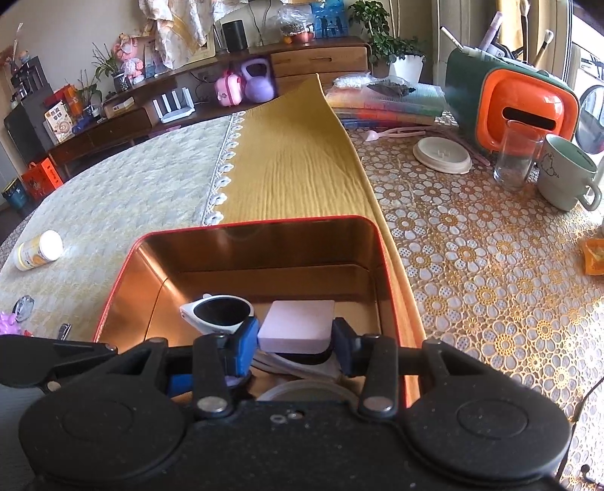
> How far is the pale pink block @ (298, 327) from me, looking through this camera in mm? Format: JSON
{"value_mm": 140}
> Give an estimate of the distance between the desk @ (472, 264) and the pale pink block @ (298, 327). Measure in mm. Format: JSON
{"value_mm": 175}
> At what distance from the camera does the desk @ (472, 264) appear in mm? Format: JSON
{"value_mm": 216}
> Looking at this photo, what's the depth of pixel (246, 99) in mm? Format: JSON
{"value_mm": 1441}
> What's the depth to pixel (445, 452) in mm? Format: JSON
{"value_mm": 38}
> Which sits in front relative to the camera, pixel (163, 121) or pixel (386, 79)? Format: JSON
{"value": "pixel (386, 79)"}
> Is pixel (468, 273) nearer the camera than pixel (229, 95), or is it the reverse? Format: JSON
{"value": "pixel (468, 273)"}
